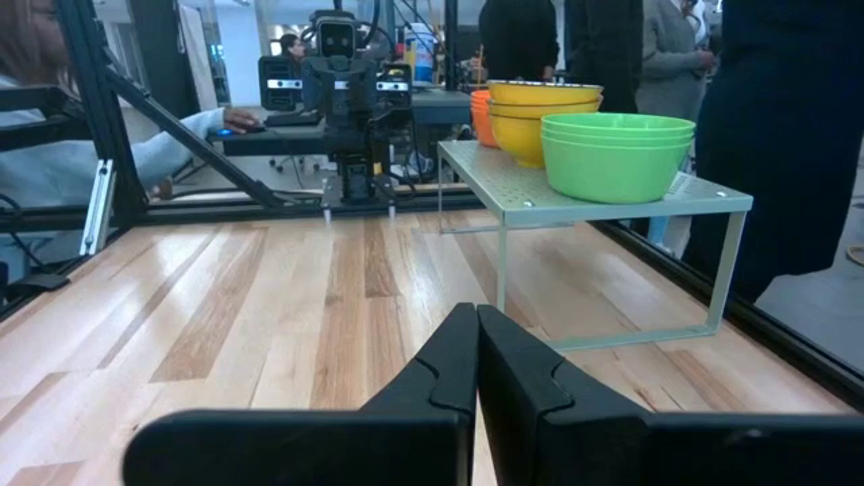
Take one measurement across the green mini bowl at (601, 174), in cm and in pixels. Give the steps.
True size: about 9.7 cm
Opposite edges: (547, 168), (675, 174)
Size in the image = sqrt((675 - 547)^2 + (174 - 168)^2) = 128 px
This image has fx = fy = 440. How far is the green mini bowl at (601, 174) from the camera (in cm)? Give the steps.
Depth = focal length * true size / size in the image = 440 * 9.7 / 128 = 33.3 cm
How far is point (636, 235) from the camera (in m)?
0.62
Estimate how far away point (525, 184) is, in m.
0.41
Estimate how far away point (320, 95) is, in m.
0.53
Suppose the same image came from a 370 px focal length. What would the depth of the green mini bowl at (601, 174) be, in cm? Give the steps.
Depth = focal length * true size / size in the image = 370 * 9.7 / 128 = 28.0 cm
